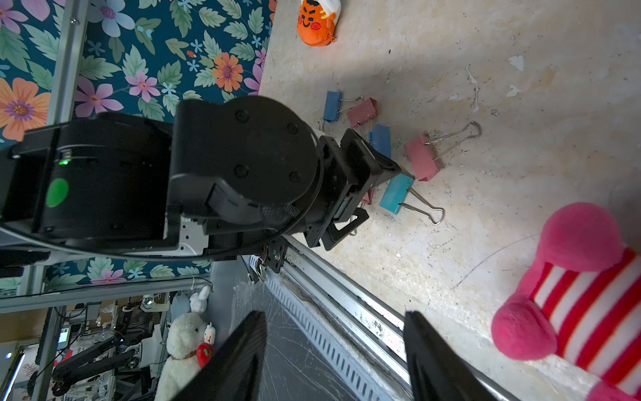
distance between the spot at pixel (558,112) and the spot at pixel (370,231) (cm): 23.2
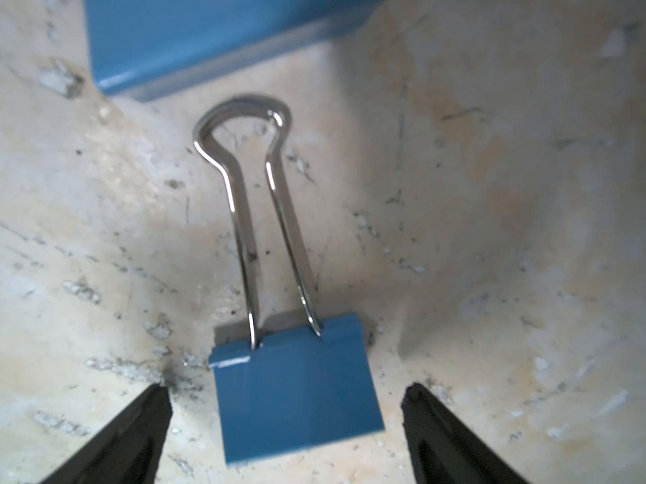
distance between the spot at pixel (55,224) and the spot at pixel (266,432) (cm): 8.1
